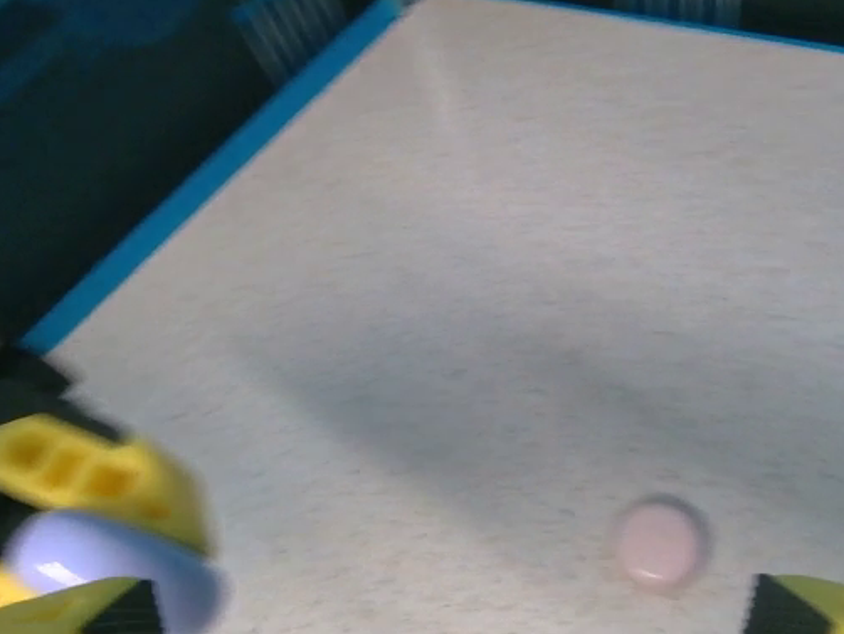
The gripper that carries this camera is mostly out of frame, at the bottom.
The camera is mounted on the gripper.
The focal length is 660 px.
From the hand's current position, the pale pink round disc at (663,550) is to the right.
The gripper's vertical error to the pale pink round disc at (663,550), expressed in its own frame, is 18 centimeters down.
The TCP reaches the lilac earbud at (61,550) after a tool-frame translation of 9 centimeters to the left, 3 centimeters down and 4 centimeters forward.
